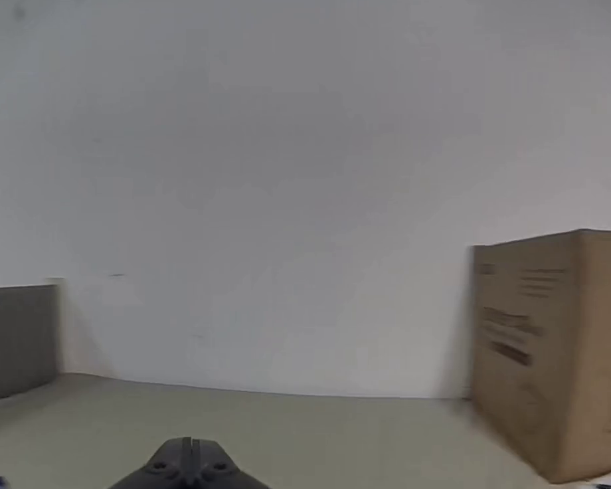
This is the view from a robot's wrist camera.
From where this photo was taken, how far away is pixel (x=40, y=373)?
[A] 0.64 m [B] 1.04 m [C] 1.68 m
B
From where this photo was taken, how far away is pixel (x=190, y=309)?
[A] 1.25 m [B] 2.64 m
A
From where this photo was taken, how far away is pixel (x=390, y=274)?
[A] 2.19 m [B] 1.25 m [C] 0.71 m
B
